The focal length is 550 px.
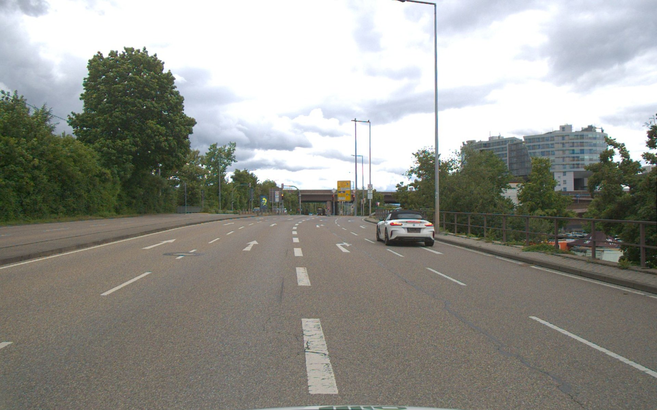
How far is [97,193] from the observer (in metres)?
45.0

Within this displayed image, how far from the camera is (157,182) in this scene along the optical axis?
65.1 meters

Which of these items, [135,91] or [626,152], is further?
[135,91]

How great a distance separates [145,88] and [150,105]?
1.58 m

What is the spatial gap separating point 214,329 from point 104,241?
46.7ft

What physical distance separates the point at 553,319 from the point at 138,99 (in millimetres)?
58260

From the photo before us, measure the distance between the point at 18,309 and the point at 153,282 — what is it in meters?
2.96

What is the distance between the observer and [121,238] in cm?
2130

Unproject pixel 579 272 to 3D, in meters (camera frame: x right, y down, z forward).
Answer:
(5.82, 1.61, 13.06)

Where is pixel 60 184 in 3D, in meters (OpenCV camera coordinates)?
(-19.67, -1.20, 39.79)

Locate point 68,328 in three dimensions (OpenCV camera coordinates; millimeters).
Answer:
(-3213, 1465, 6679)

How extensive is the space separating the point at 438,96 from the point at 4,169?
86.0 feet

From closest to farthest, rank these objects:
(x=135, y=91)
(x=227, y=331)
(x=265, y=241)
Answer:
(x=227, y=331), (x=265, y=241), (x=135, y=91)

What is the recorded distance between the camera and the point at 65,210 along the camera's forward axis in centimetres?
4000

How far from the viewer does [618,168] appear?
14501 mm

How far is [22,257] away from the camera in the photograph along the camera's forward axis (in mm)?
13540

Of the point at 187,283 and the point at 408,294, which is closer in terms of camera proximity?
the point at 408,294

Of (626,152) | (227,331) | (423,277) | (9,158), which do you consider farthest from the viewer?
(9,158)

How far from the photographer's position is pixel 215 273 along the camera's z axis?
1186cm

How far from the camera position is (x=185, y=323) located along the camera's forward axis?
6.94m

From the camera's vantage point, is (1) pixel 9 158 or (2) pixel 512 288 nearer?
(2) pixel 512 288

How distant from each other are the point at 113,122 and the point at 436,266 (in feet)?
147

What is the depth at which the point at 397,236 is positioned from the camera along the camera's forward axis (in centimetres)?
2036
